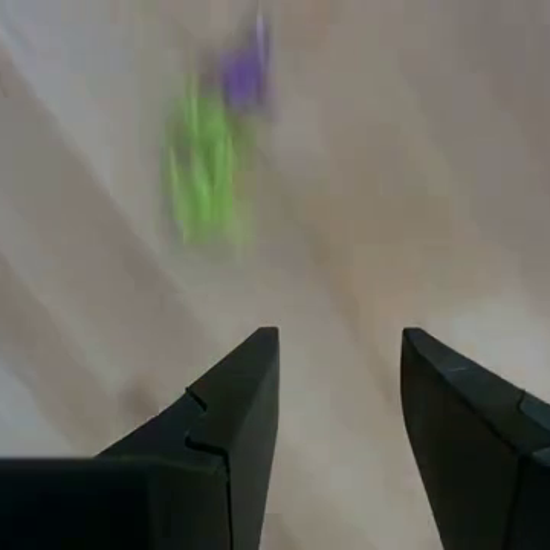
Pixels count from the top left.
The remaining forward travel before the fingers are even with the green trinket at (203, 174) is 49 mm.
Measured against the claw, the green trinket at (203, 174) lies left.
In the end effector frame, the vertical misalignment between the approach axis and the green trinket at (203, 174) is 32 mm up.
